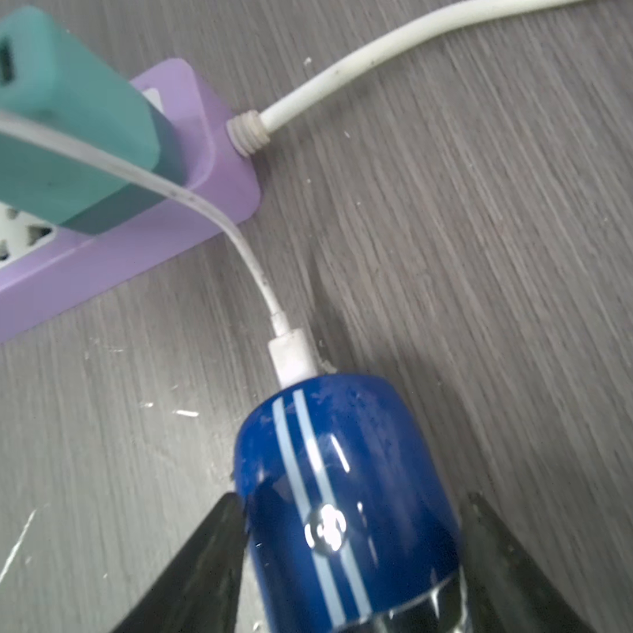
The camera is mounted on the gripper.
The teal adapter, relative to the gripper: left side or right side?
Left
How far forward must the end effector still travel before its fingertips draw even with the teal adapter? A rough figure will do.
~0.03 m
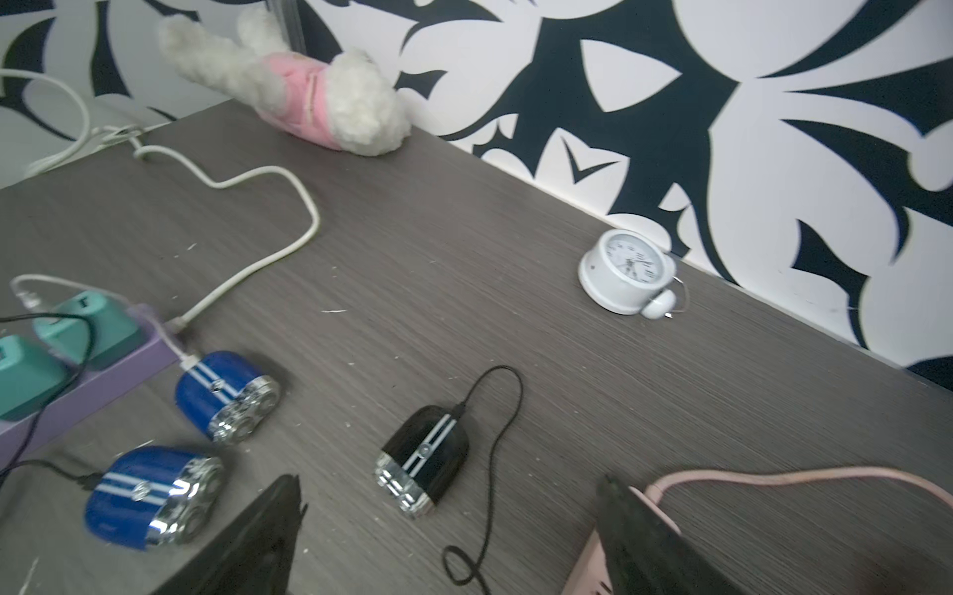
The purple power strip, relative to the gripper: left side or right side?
Left
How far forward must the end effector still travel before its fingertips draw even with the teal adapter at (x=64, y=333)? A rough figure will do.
~0.14 m
